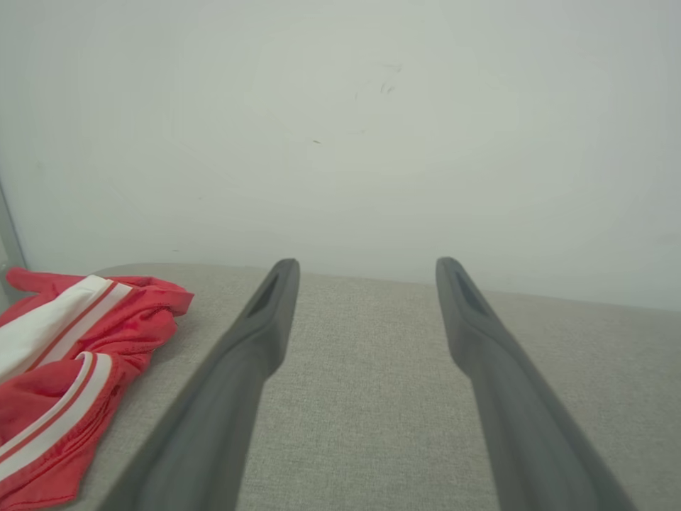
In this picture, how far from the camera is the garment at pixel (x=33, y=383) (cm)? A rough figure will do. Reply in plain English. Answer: Along the camera's viewing axis, the garment at pixel (x=33, y=383) is 24 centimeters out.
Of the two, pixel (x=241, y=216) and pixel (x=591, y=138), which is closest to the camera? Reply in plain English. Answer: Of pixel (x=241, y=216) and pixel (x=591, y=138), the shallower in depth is pixel (x=591, y=138).
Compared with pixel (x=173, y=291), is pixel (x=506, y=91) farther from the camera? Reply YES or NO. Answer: YES
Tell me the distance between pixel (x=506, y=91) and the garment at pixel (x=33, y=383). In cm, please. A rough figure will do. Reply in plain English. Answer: Pixel (x=506, y=91) and the garment at pixel (x=33, y=383) are 63 centimeters apart.
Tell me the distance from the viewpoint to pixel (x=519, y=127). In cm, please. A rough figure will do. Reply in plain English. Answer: Relative to the camera, pixel (x=519, y=127) sits at a depth of 53 centimeters.
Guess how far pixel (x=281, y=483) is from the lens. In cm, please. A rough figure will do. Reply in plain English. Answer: Looking through the camera, pixel (x=281, y=483) is about 23 centimeters away.
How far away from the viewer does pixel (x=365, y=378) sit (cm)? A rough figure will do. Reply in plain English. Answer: The depth at pixel (x=365, y=378) is 31 centimeters.
